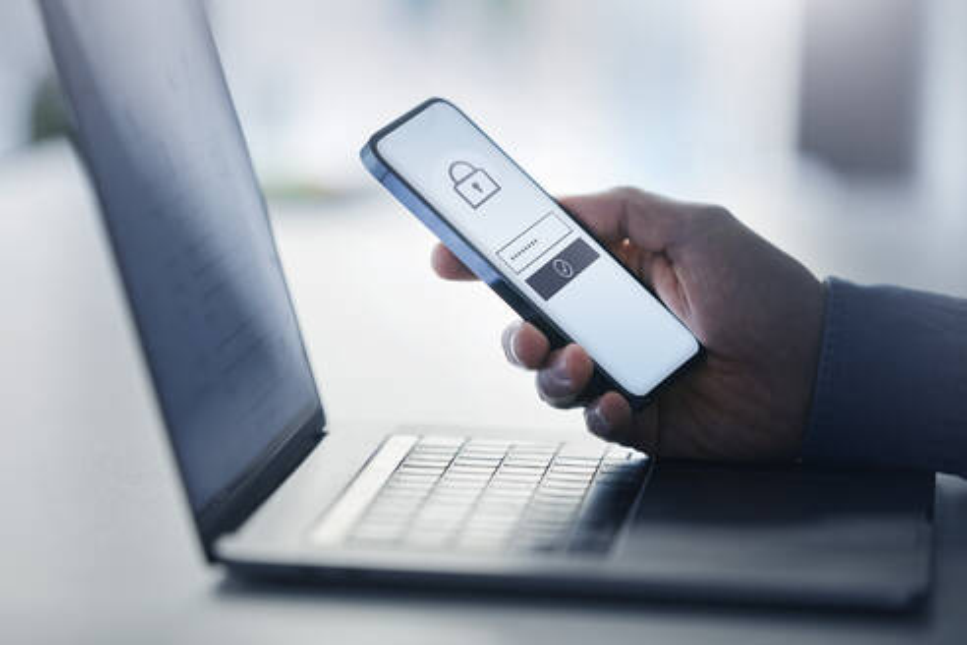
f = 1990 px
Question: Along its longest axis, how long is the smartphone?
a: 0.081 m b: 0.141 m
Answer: b

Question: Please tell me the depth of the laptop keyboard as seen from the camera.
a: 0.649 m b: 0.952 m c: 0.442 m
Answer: a

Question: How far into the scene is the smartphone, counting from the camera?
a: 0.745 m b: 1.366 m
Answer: a

